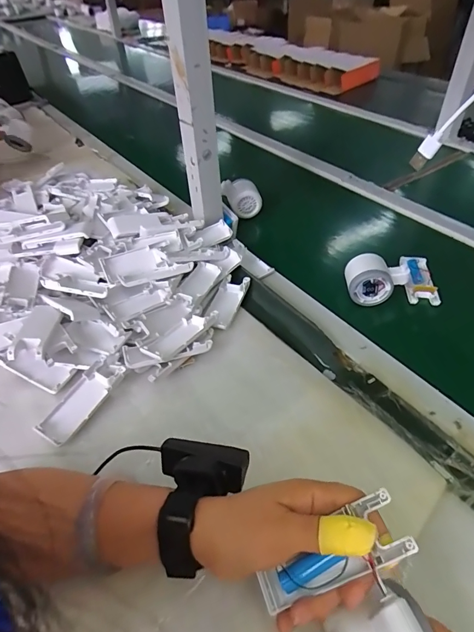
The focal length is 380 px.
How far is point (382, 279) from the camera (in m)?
0.518
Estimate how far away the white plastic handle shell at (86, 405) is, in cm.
42.7
